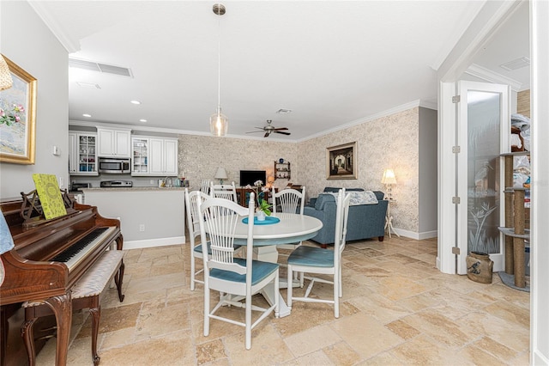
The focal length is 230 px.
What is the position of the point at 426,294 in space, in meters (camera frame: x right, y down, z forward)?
(1.51, 1.10, 2.29)

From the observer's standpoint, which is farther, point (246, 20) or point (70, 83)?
point (70, 83)

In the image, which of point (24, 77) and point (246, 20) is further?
point (246, 20)

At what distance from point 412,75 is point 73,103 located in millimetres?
6111

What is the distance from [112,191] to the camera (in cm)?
368

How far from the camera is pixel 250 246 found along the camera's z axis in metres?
1.54

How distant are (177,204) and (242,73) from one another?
240 cm

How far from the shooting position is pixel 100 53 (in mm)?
2783

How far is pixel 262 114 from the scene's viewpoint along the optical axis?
17.5 feet

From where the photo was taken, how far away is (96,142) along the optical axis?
19.0 feet

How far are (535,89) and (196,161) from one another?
686 centimetres

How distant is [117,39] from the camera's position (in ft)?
8.18

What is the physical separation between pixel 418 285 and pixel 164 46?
12.6 ft

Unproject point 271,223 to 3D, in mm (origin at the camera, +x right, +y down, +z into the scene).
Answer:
(-28, 383, 2178)

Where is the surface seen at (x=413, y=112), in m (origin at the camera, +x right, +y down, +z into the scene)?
(2.70, -1.36, 4.52)

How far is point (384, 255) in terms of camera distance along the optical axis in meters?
3.51

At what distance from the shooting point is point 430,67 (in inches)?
123

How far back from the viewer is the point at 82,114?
5332 millimetres

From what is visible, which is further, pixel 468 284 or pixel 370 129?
pixel 370 129

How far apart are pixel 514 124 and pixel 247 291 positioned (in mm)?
3847

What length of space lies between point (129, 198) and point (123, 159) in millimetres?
2856

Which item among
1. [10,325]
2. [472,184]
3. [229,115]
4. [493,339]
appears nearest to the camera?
[10,325]

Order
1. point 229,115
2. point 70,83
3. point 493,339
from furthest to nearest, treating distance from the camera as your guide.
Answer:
point 229,115, point 70,83, point 493,339
